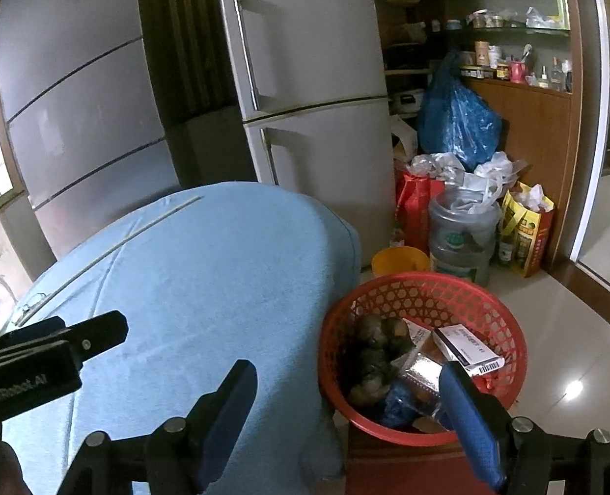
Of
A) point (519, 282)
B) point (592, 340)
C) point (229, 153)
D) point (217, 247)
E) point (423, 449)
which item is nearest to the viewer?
point (423, 449)

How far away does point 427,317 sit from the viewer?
405mm

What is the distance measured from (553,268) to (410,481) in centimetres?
126.1

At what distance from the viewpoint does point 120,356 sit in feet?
0.991

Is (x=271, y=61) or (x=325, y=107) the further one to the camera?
(x=325, y=107)

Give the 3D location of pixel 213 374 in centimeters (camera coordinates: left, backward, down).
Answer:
(8.9, -25.9, 11.7)

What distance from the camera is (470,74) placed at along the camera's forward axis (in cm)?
107.9

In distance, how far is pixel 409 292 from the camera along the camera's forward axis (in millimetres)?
399

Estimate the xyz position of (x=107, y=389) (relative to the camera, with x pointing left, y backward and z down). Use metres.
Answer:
(0.233, -0.262, 0.150)

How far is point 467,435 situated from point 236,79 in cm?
99.2

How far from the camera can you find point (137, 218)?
2.426ft

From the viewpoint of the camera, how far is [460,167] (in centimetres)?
112.1

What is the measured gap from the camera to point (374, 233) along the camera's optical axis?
1211mm

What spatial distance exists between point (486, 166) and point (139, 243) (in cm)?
128.1

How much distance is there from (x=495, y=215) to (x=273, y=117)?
31.82 inches

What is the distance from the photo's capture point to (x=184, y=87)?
4.347ft

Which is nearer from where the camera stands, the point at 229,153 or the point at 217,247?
the point at 217,247
